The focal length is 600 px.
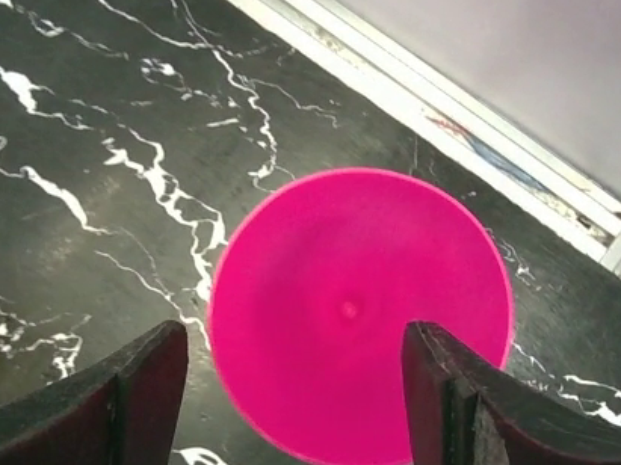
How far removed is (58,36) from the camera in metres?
0.348

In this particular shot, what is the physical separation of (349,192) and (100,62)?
232 mm

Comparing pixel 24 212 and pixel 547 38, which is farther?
pixel 24 212

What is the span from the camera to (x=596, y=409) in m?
0.313

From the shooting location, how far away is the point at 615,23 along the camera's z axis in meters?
0.231

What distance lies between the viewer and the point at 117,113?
34.1 cm

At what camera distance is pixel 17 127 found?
34.2 cm

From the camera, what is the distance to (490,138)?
1.113 ft

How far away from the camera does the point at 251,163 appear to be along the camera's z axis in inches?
13.19

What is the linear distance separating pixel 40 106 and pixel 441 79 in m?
0.230

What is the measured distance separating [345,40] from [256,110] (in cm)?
7.0

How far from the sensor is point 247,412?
0.157 meters

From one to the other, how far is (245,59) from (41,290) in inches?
6.77

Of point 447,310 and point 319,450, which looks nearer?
point 319,450

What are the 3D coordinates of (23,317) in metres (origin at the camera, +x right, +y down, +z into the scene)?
(-0.159, 0.047, 0.329)

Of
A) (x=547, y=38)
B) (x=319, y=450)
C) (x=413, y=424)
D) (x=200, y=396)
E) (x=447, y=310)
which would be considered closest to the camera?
(x=413, y=424)

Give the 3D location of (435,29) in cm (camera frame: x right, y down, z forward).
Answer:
(6.7, -10.7, 31.8)

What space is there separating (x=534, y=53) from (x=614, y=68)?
4.0 cm

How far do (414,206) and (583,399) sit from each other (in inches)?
8.23

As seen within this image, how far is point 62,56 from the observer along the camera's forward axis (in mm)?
346

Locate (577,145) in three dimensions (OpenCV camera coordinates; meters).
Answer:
(0.147, -0.048, 0.324)

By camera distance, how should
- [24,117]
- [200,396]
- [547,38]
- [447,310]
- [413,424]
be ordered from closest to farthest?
[413,424] < [447,310] < [547,38] < [200,396] < [24,117]

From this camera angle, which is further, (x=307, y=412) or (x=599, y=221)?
(x=599, y=221)
